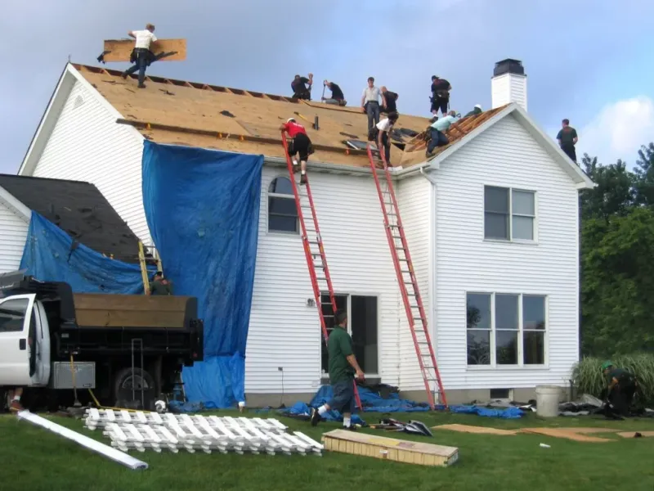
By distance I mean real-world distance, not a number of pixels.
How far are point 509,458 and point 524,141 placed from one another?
13659 millimetres

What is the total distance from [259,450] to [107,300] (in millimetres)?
5098

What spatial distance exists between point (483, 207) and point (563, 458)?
11.9m

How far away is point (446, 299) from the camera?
75.9ft

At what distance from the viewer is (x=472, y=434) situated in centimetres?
1565

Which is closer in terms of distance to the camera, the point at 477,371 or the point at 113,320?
the point at 113,320

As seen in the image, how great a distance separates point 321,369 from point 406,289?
8.80 feet

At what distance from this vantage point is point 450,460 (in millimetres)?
11656

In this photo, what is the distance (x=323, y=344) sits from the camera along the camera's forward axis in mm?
22562

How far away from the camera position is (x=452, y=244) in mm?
23422

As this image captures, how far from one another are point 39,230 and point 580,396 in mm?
13232

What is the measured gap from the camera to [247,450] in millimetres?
12016

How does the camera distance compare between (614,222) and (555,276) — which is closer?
(555,276)

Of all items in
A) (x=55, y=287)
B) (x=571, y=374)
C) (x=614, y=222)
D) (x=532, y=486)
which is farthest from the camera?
(x=614, y=222)

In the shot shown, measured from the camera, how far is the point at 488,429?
16.8 meters

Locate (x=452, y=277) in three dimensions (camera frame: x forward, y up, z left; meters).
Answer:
(23.33, -0.73, -2.85)

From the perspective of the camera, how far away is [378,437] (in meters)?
12.7

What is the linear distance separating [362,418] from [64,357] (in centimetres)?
505

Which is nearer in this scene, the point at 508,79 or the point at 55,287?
the point at 55,287

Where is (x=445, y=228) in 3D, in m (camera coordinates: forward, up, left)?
(23.34, 0.38, -2.70)

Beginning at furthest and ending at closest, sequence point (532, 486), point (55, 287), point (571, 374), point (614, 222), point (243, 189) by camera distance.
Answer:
point (614, 222) → point (571, 374) → point (243, 189) → point (55, 287) → point (532, 486)

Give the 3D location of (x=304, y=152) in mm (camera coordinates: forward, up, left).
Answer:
(21703, 1958, 474)

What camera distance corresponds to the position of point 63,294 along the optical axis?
15875 millimetres
